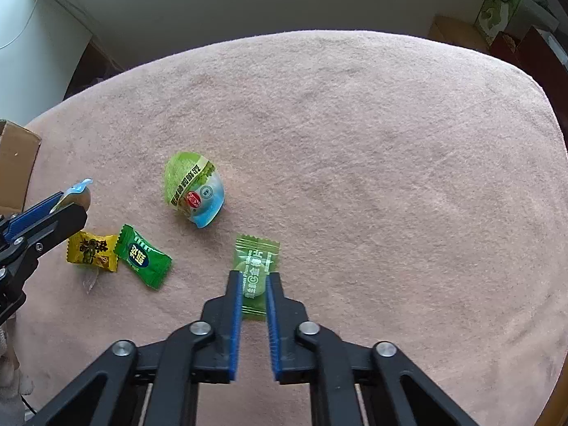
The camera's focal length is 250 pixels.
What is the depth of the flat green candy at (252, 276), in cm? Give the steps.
True span ≈ 4.7 cm
Endpoints: (247, 318), (258, 237)
Span in the image = sqrt((258 - 247)^2 + (318 - 237)^2) = 82 px
Distance = focal length * true span / span in the image = 250 * 4.7 / 82 = 14.3 cm
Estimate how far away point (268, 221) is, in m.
0.144
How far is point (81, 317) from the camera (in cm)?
17.0
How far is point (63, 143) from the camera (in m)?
0.211
